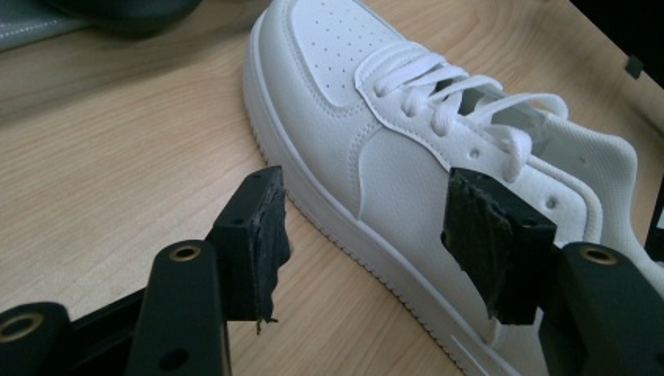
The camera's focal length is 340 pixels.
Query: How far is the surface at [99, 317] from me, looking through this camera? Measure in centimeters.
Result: About 6.3 centimetres
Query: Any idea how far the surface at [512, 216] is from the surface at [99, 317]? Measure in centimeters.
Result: About 8.6 centimetres
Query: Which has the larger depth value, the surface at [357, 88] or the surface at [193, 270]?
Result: The surface at [357, 88]
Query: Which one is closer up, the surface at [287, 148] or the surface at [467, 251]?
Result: The surface at [467, 251]
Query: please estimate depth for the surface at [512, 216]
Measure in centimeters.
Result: About 7.4 centimetres
